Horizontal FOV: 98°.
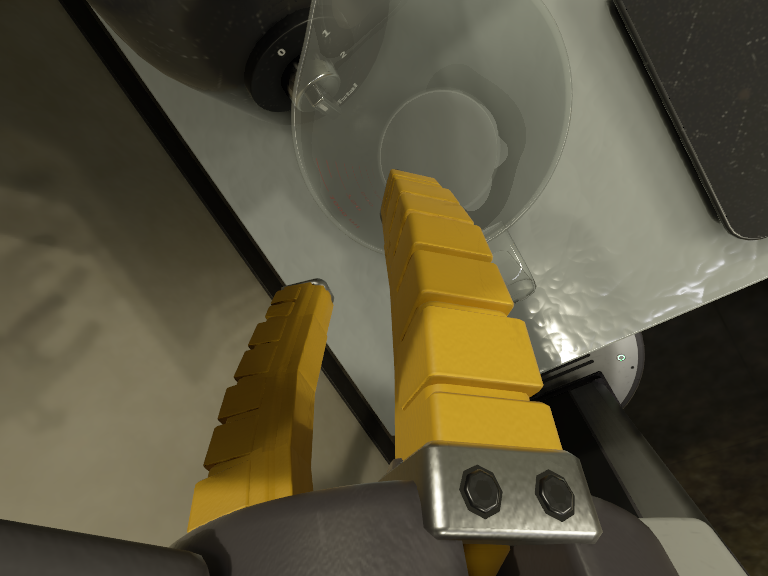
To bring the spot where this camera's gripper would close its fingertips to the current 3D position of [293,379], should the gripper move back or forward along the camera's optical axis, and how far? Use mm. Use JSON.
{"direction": "back", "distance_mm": 38}

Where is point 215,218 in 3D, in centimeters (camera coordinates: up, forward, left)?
(25.0, 120.7, 60.6)

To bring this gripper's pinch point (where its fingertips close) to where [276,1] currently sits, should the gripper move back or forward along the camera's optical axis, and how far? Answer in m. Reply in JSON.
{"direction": "forward", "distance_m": 0.020}

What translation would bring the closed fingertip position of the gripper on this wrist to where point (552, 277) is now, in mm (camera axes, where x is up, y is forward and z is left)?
(5, 148, -146)

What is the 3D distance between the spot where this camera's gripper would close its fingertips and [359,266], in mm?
182

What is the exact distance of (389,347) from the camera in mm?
339

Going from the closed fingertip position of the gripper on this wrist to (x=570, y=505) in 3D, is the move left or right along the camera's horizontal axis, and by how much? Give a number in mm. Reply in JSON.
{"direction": "right", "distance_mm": 20}

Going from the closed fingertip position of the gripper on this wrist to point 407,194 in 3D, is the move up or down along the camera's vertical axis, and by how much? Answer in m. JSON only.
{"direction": "up", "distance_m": 0.020}

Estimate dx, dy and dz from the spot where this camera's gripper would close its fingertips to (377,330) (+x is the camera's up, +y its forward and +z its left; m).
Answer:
(-0.046, 0.195, 0.006)

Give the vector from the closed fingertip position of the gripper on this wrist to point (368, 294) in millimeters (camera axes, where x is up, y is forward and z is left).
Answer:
(-10, 186, 15)

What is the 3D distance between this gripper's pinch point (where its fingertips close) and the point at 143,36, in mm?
173

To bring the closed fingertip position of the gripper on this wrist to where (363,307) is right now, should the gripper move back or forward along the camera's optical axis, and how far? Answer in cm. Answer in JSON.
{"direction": "forward", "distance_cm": 19.1}

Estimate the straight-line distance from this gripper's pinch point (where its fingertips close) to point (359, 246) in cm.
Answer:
18.0

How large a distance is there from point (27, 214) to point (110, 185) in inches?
9.53

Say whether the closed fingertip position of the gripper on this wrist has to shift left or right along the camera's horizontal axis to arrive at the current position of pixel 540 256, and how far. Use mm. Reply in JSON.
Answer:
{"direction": "right", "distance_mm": 134}

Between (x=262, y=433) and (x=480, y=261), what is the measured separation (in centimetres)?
7.2

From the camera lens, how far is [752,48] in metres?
0.211

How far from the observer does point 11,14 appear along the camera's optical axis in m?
0.922

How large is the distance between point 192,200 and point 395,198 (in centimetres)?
129.3

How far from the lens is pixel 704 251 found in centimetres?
26.1
